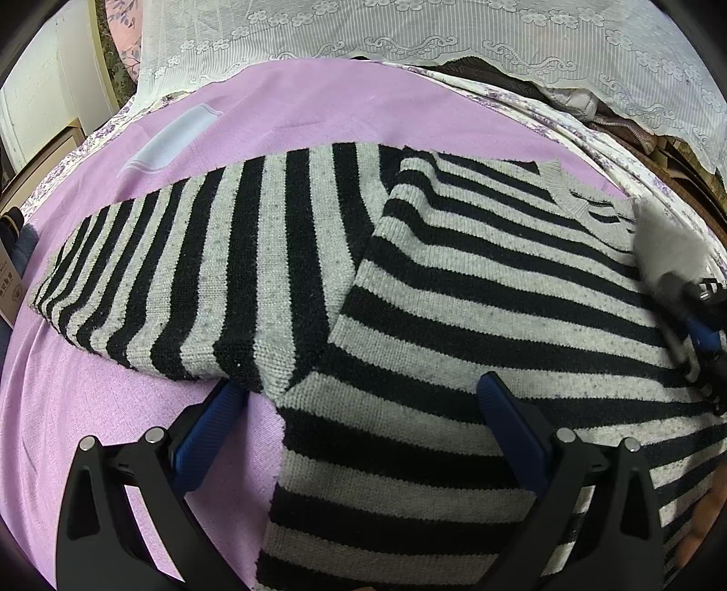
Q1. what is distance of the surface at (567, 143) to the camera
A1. The depth is 227mm.

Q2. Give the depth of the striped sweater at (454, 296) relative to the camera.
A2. It's roughly 113mm from the lens.

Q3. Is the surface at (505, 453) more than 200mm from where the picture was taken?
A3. no

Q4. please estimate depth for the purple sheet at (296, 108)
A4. Roughly 229mm from the viewpoint.

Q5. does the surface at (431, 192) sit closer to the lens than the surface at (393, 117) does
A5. yes

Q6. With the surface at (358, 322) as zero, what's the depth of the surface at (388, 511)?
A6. Approximately -29mm.

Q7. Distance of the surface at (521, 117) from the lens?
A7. I'd say 258mm.

